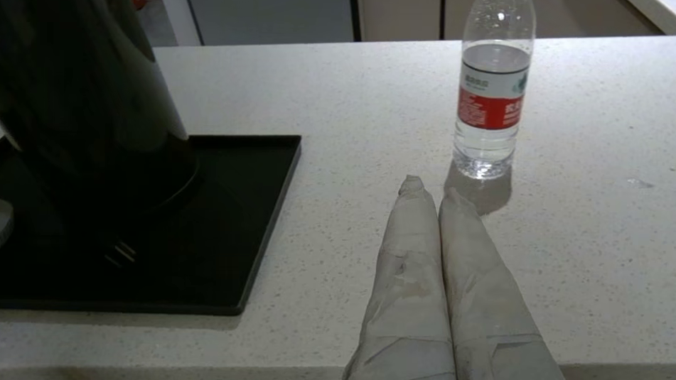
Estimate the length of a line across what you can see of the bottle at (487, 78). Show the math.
Actual span ≈ 5.9 cm
Endpoints: (460, 74), (526, 84)
Apparent span = √((526 - 460)² + (84 - 74)²) = 67 px
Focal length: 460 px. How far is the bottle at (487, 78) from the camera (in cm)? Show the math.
Distance from the camera = focal length · actual span / apparent span = 460 · 5.9 / 67 = 40.5 cm
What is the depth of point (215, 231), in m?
0.41
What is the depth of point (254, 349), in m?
0.33
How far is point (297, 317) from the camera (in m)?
0.35
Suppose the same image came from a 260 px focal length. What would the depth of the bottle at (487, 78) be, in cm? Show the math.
Distance from the camera = focal length · actual span / apparent span = 260 · 5.9 / 67 = 22.9 cm
